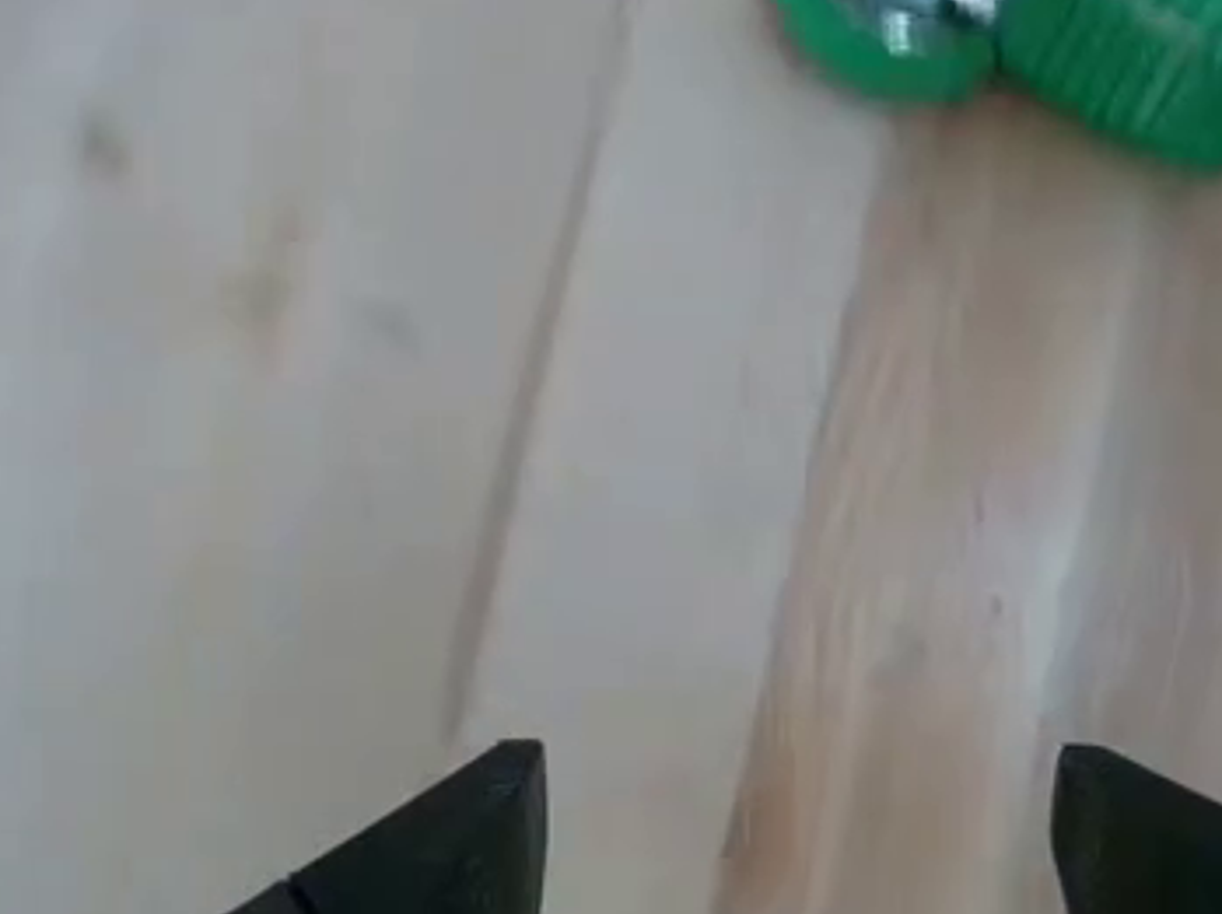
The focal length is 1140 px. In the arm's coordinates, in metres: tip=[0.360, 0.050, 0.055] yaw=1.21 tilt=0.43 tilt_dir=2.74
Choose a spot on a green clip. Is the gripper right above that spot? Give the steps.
Green clip: pixel (1171, 50)
Where the gripper would land: (755, 746)
Error right in the picture ≈ 0.055 m
Error up in the picture ≈ 0.097 m
Picture right, in the arm's axes = (cos(yaw), sin(yaw)) = (cos(1.21), sin(1.21)) = (0.353, 0.936)
Picture up, in the arm's axes = (-sin(yaw), cos(yaw)) = (-0.936, 0.353)
Move = error right × picture right + error up × picture up = 0.055 × (0.353, 0.936) + 0.097 × (-0.936, 0.353) = (-0.071, 0.086) m
Target = tip + move = (0.360, 0.050) + (-0.071, 0.086) = (0.289, 0.136) m
Distance to move = √((-0.071)² + 0.086²) = 0.112 m
Lined up (within 0.02 m)? 0.112 ≥ 0.02, so no
